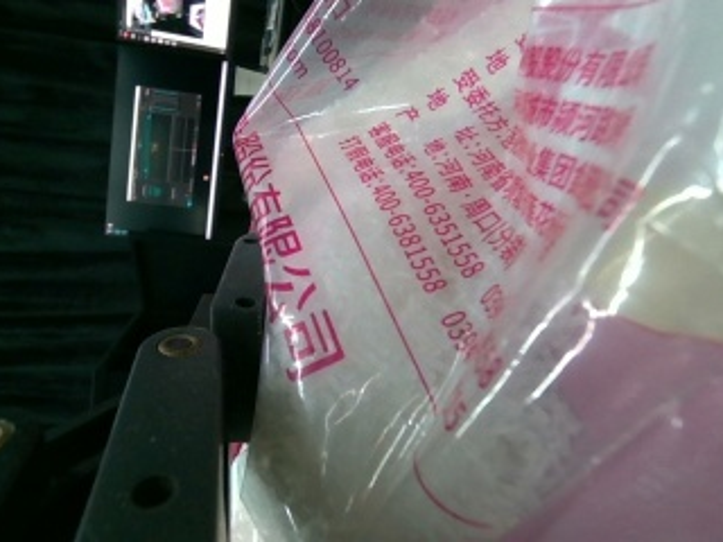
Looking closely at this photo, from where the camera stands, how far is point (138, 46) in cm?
142.2

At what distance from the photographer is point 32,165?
1715 mm

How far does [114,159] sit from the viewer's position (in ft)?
4.870

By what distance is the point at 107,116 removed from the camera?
171.4 cm

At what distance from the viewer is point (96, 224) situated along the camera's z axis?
1.789 meters

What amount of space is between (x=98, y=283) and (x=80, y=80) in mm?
752

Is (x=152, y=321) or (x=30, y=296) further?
(x=30, y=296)

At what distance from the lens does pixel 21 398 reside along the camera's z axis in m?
1.881

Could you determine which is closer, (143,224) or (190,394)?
(190,394)

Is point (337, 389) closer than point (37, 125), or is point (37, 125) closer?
point (337, 389)

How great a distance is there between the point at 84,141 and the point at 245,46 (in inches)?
28.52

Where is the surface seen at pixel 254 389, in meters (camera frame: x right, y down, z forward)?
(-0.018, 0.020, 0.083)

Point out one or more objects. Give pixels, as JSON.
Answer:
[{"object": "bag", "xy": [520, 281]}]

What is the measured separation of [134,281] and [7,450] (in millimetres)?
1983

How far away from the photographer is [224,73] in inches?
57.55

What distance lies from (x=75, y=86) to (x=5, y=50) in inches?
10.21

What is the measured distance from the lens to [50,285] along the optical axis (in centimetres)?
181.4

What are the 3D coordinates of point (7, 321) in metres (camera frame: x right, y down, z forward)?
(-1.398, 0.201, 1.820)
